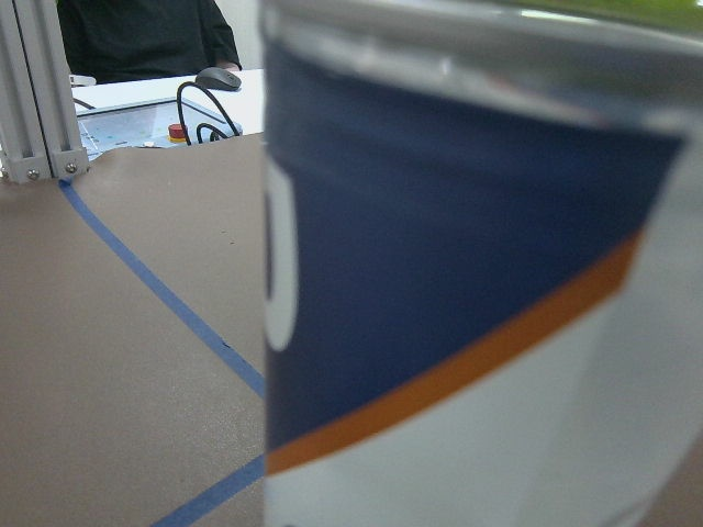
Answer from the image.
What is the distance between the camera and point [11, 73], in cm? 41.7 centimeters
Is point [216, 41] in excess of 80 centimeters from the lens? yes
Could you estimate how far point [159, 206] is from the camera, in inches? 17.9 inches
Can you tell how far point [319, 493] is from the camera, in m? 0.202 meters
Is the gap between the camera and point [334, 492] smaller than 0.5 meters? yes
